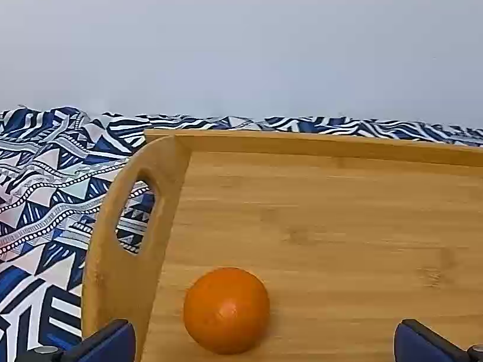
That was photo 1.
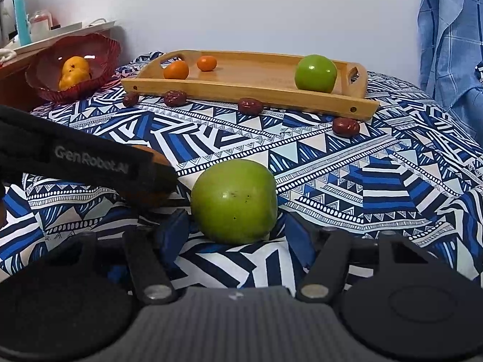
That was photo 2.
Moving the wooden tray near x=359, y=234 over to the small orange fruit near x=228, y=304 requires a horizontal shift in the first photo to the left.
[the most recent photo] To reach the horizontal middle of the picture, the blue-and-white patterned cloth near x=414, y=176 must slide left.
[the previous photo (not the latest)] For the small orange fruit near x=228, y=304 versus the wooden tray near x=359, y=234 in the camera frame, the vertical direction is down.
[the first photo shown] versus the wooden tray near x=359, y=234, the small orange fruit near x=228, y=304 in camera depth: closer
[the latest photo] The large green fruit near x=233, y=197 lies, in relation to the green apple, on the left side of it in the image.
